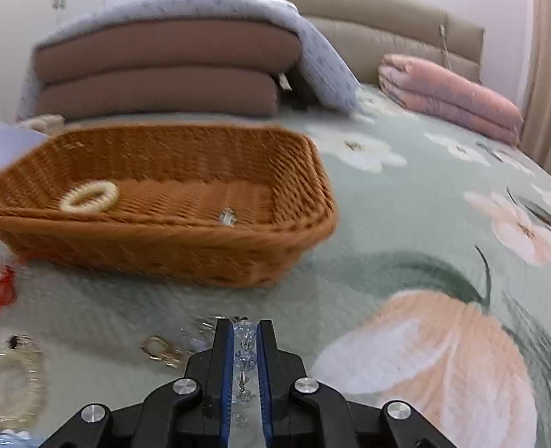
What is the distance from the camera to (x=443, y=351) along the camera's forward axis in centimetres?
16.4

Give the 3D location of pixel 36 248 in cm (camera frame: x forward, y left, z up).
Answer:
(16.7, 17.4, -1.4)

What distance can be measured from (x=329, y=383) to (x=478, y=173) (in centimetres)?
56.9

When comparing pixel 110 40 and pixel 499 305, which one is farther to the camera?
pixel 110 40

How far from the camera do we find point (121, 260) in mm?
171

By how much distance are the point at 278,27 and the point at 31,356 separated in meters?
0.655

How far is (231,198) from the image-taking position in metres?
0.275

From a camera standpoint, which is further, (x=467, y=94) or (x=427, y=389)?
(x=467, y=94)

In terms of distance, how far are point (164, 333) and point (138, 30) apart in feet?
2.060

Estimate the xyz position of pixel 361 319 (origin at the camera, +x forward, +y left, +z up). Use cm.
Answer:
(18.3, -5.7, -6.1)

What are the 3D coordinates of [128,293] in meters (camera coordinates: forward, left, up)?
(0.180, 0.099, -0.046)

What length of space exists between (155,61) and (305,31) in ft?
1.036

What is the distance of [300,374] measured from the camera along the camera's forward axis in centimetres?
8.7

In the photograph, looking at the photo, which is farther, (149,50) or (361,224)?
(149,50)

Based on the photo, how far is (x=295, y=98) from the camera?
0.815 m

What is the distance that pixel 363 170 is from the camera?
1.302 ft

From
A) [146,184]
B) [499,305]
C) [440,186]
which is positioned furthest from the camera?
[440,186]

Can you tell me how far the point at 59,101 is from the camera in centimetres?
53.6

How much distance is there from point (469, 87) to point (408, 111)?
0.334 m

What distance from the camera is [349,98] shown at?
0.629 meters

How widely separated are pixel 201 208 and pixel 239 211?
3.4 centimetres

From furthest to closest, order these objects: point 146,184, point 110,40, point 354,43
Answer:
1. point 354,43
2. point 110,40
3. point 146,184

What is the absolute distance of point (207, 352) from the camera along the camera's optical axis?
0.096m
